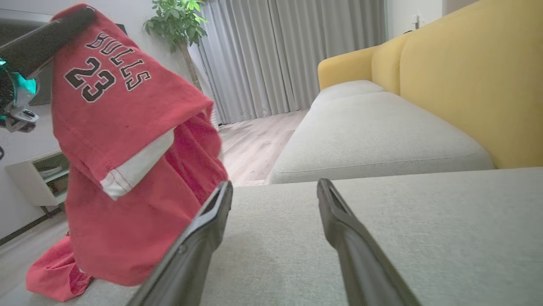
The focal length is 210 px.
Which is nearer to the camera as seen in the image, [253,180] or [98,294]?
[98,294]

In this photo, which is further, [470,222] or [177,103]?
[470,222]

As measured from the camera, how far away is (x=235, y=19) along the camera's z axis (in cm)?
332.2

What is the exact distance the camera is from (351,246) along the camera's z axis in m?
0.070

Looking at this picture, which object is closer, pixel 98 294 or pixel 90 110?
pixel 90 110

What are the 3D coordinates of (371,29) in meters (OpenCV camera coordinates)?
(1.419, -2.006, 2.923)

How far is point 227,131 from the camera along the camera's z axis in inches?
132.96

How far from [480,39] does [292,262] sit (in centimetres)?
72.6

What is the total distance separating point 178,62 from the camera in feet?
10.545

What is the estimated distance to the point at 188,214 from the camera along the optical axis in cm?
20.2

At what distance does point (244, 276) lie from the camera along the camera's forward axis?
23.7cm

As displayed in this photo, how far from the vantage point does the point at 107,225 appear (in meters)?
0.183

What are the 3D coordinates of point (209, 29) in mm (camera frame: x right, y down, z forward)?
(-1047, -2371, 3490)

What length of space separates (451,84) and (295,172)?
0.603m

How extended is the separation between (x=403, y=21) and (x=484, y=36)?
2108 millimetres

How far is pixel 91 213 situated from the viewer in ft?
0.600

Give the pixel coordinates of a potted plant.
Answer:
(177, 21)

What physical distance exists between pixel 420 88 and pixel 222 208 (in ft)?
3.923
